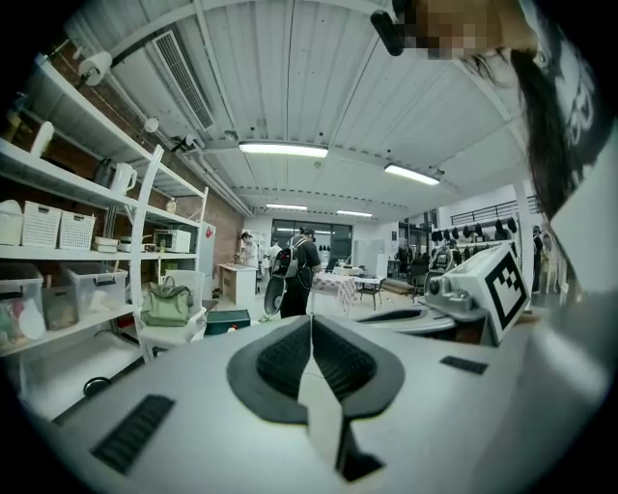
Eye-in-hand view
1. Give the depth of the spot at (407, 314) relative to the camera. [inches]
I'd estimate 5.5 in.
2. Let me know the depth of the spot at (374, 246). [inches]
192.1 in, roughly.
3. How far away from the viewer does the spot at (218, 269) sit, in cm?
Roughly 333.1 cm.
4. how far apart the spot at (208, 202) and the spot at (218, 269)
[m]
Straight line: 1.687 m.
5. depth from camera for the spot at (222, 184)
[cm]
263.9 cm from the camera.
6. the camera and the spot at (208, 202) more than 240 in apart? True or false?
False
